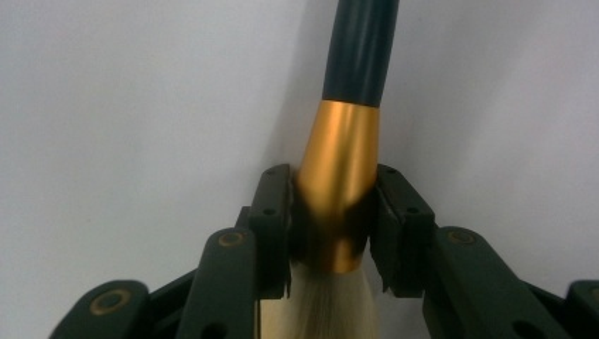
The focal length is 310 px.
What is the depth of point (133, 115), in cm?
9.9
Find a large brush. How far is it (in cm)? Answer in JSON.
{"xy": [327, 310], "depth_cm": 7.2}
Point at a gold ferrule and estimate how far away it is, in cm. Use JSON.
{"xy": [335, 178], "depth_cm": 7.3}
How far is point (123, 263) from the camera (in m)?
0.114
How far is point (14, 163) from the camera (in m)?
0.103
